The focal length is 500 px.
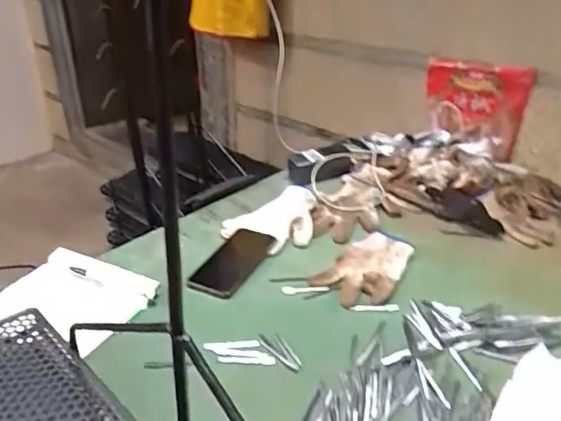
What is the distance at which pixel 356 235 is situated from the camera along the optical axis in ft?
2.808

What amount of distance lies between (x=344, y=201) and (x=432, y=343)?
14.71 inches

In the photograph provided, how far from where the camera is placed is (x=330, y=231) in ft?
2.909

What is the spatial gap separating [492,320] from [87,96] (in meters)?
2.360

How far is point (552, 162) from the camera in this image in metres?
1.019

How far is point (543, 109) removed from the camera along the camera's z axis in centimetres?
97.7

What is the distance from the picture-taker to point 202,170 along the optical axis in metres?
1.450

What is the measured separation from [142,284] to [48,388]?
0.232m

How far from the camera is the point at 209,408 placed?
1.720 feet

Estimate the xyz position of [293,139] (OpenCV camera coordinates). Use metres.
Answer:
(0.038, -0.208, 1.486)

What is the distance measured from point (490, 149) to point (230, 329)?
2.222 feet

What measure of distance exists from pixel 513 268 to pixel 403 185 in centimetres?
28.5

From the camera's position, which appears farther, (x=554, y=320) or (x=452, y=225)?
(x=452, y=225)

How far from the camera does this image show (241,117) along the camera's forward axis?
5.259ft

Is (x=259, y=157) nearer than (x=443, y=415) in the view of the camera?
No

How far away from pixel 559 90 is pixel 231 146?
1047 mm

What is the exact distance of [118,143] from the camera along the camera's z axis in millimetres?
2299

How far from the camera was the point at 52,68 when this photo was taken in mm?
2568

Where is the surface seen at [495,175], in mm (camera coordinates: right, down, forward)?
(411, -68, 963)

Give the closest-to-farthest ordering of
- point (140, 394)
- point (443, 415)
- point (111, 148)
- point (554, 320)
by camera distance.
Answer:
1. point (443, 415)
2. point (140, 394)
3. point (554, 320)
4. point (111, 148)

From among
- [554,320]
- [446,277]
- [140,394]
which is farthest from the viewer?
[446,277]

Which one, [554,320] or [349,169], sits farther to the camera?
[349,169]

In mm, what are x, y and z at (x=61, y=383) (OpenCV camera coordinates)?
(-223, 176, 512)
